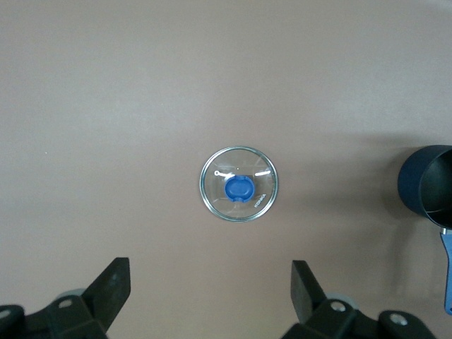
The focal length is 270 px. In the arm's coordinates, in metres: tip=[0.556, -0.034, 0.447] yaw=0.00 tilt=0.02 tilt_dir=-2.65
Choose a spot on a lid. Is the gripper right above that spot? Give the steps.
Lid: pixel (239, 184)
Going straight down, the gripper lands at: (227, 184)
Offset right in the image: about 0.025 m
Offset up in the image: about 0.000 m
Image right, in the arm's axes = (cos(yaw), sin(yaw)) = (cos(0.00), sin(0.00)) = (1.000, 0.000)
Image up, in the arm's axes = (-sin(yaw), cos(yaw)) = (0.000, 1.000)
Move = offset right * image right + offset up * image up = 0.025 * (1.000, 0.000) + 0.000 * (0.000, 1.000) = (0.025, 0.000) m
New position = tip + move = (0.556, -0.034) + (0.025, 0.000) = (0.581, -0.034) m
Distance to move = sqrt(0.025^2 + 0.000^2) = 0.025 m
Lined up (within 0.02 m)? 0.025 >= 0.02, so no
